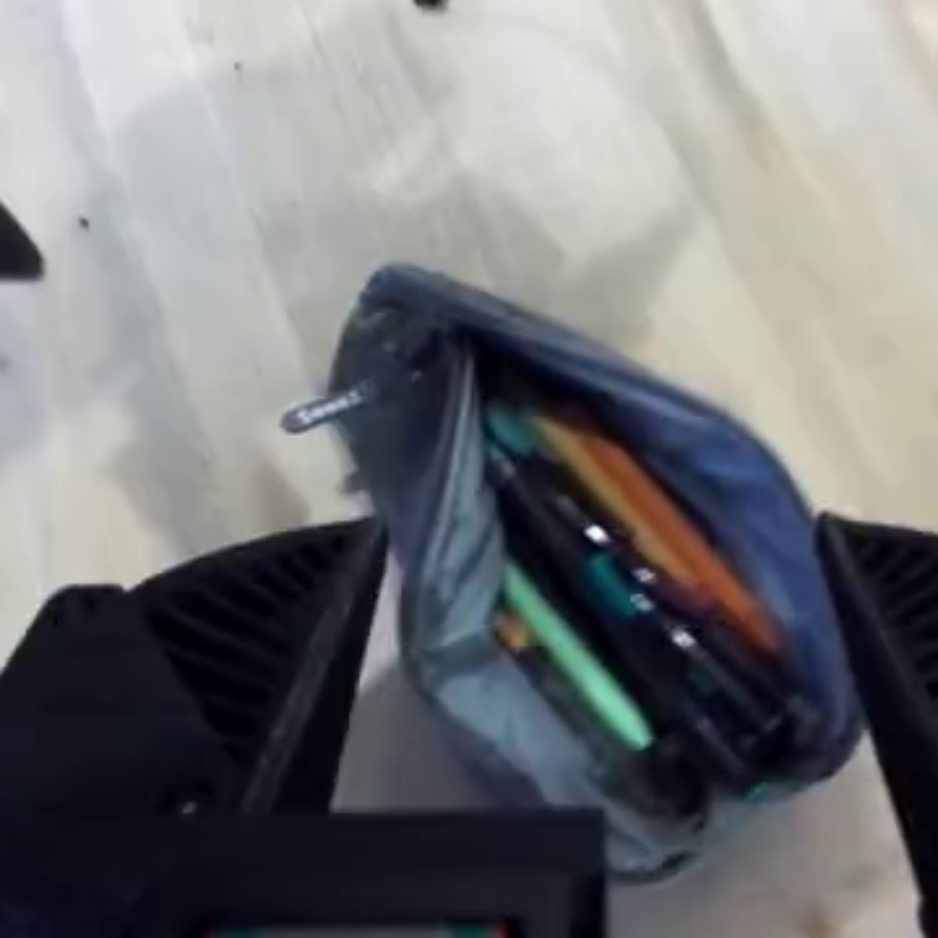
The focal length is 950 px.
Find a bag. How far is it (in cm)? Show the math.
Location: (431, 326)
Opposite edges: (408, 266), (745, 814)
Apparent span = √((745 − 408)² + (814 − 266)²) = 643 px
Real span ≈ 21.0 cm
Distance = focal length × real span ÷ apparent span = 950 × 21.0 ÷ 643 = 31.0 cm
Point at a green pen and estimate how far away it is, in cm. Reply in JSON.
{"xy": [605, 694], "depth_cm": 31.8}
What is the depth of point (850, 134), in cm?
43.2
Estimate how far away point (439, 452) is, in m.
0.308
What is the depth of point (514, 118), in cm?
42.1
